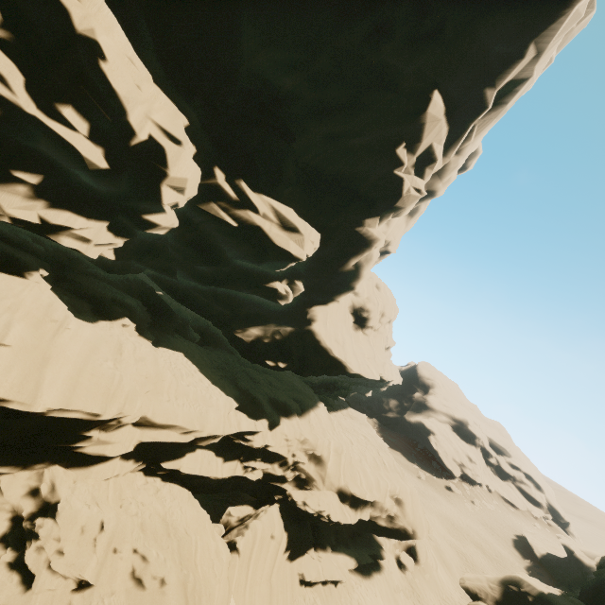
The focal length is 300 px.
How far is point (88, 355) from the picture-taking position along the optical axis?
36.4ft

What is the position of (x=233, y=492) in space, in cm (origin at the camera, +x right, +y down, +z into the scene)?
(-506, 1379, 2202)

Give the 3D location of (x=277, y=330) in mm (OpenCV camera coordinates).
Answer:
(-1812, 2017, 21875)

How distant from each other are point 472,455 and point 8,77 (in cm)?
7665

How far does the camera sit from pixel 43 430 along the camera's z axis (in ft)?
32.8

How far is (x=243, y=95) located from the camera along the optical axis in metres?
15.2

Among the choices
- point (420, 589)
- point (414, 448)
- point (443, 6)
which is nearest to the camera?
point (443, 6)

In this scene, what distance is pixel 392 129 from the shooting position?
17.0m

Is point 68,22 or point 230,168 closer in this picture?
point 68,22

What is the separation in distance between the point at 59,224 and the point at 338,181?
558 inches

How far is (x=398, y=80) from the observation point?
1567 centimetres

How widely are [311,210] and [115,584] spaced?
60.3 ft

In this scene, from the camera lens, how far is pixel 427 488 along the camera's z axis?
1996 inches

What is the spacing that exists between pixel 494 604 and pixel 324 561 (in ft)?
36.6

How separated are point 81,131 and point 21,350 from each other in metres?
6.57

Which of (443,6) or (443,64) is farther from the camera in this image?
(443,64)

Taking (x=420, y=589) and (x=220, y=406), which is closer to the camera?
(x=220, y=406)

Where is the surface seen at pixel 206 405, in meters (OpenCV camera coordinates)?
(-5.05, 5.40, 15.92)

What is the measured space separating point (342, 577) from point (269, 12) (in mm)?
31814

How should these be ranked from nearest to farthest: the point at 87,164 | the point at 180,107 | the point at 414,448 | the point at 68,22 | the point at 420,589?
the point at 68,22 → the point at 87,164 → the point at 180,107 → the point at 420,589 → the point at 414,448

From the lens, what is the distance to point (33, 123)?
25.7ft

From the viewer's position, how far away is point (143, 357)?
13.9 metres

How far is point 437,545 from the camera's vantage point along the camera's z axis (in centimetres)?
3338
